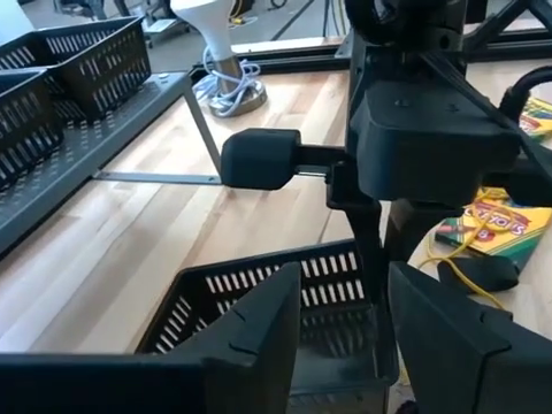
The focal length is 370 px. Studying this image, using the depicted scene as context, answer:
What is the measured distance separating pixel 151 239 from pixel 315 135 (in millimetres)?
244

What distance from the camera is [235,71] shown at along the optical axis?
0.591m

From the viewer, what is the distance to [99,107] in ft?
1.084

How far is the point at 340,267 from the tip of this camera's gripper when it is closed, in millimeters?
151

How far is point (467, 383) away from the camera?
0.062 metres

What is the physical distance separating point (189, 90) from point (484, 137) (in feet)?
1.067

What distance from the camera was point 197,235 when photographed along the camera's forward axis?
1.317 feet

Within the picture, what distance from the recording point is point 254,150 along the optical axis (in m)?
0.193

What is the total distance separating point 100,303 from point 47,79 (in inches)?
7.74

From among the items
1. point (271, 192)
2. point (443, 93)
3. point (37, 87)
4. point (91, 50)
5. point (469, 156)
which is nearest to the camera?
point (469, 156)

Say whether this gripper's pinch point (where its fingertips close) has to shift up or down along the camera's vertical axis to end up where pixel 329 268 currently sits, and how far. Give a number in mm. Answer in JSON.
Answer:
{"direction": "down", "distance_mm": 23}

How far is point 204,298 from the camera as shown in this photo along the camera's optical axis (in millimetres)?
287

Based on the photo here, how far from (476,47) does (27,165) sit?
1.934 ft

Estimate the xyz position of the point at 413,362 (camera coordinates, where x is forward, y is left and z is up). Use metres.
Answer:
(0.085, -0.033, -0.037)

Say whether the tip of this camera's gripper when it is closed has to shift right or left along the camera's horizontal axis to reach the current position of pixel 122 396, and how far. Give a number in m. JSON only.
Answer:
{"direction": "left", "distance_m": 0.036}

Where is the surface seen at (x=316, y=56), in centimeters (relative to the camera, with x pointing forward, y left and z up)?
(66.7, -7.5, 27.0)

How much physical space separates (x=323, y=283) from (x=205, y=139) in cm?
23.1

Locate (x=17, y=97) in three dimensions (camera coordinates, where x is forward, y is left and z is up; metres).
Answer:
(0.270, 0.174, 0.074)

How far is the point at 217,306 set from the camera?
29.1 centimetres

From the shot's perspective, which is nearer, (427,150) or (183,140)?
(427,150)

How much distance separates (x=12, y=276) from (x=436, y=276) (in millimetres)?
433

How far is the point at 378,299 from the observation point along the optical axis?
0.229 meters

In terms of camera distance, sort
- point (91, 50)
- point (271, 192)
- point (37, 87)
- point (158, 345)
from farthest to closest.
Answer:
point (271, 192) → point (91, 50) → point (37, 87) → point (158, 345)

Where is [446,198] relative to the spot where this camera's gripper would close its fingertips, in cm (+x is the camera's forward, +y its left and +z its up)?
(3.0, -4.5, 2.3)

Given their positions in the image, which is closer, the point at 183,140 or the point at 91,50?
the point at 91,50

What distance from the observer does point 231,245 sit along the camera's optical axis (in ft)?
1.238
